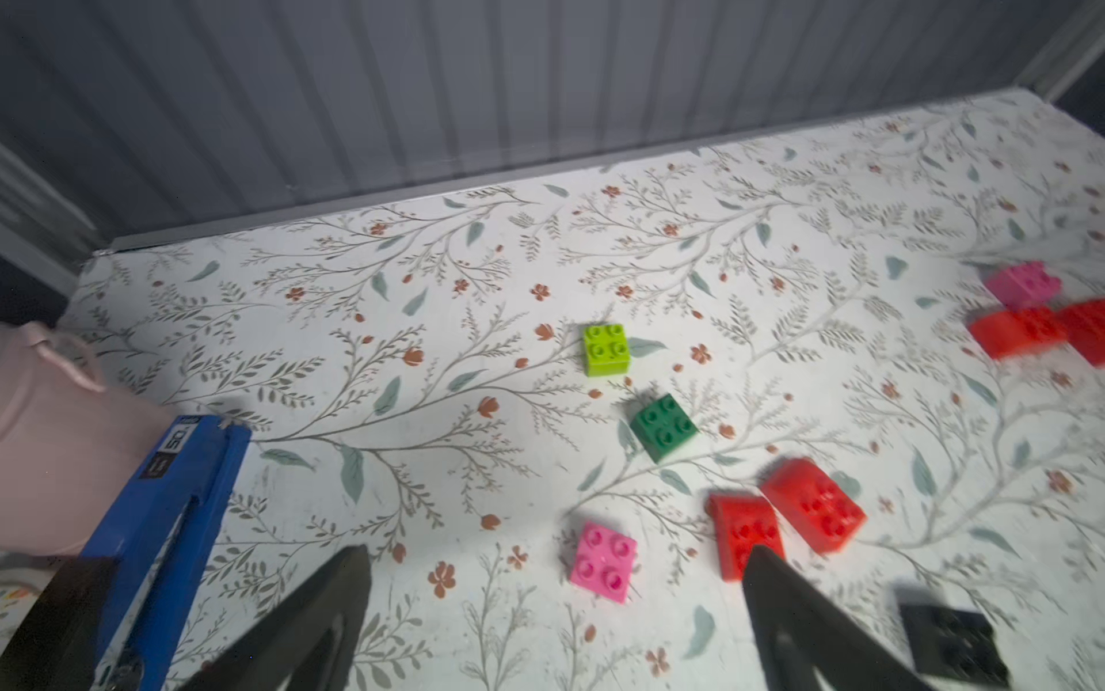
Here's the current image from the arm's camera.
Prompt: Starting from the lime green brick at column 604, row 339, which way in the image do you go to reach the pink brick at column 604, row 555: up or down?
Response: down

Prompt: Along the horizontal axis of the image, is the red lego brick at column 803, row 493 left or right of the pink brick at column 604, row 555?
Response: right

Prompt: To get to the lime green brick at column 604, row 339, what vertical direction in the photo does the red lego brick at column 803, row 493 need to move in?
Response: up

